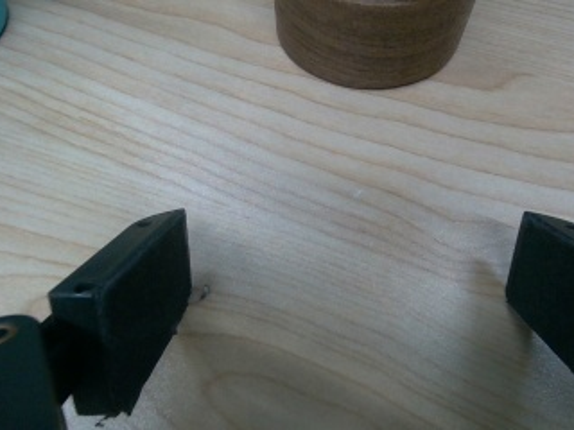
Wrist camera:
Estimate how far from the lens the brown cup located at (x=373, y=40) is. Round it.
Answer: 4 in.
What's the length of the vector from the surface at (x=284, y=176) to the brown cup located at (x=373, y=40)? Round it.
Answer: 2 in.
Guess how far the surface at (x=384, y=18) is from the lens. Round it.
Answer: 4 in.
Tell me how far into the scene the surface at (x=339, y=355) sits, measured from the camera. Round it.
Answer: 4 in.
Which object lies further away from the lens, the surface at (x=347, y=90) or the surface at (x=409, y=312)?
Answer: The surface at (x=347, y=90).
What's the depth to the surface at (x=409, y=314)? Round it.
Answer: 4 in.
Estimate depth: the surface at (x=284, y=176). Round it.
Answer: 5 in.
